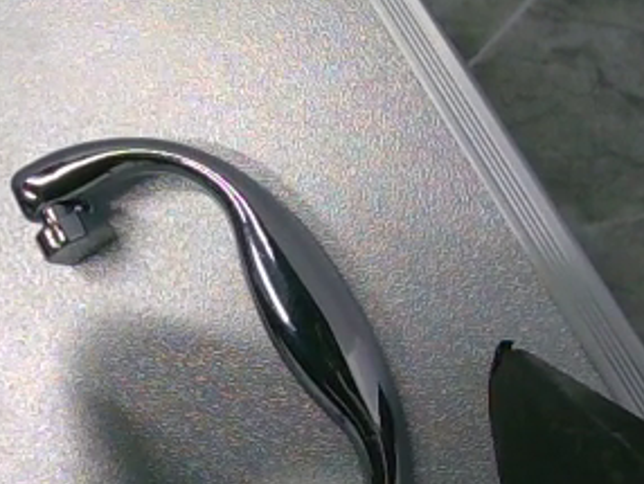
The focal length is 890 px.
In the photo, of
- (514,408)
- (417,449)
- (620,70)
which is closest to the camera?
(514,408)

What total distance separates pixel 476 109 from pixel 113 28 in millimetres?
71

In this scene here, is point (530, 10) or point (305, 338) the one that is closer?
point (305, 338)

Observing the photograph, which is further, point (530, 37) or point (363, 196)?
point (530, 37)

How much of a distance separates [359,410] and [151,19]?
0.276 ft

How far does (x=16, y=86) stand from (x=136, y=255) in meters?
0.04

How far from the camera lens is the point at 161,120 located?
0.17 meters

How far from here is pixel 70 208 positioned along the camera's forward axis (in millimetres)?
165

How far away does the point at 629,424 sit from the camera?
0.11 m

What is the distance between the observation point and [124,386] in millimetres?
166

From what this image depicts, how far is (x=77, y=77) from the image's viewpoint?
0.17 metres

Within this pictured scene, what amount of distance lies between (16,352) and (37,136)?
4.3cm

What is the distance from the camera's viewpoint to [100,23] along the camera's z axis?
0.17m

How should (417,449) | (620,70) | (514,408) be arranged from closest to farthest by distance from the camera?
(514,408), (417,449), (620,70)

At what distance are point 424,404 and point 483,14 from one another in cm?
19.9

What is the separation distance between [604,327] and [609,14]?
191 millimetres

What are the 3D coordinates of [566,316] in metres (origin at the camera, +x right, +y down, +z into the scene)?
(0.042, 0.013, 0.154)

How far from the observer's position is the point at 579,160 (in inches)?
12.18

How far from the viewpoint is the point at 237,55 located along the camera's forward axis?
167 millimetres

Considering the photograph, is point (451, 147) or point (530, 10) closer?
point (451, 147)

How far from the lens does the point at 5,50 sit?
6.86 inches

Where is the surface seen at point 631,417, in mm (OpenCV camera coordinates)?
(38, 22, 111)

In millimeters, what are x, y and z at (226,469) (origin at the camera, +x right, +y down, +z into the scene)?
(-18, 42, 162)
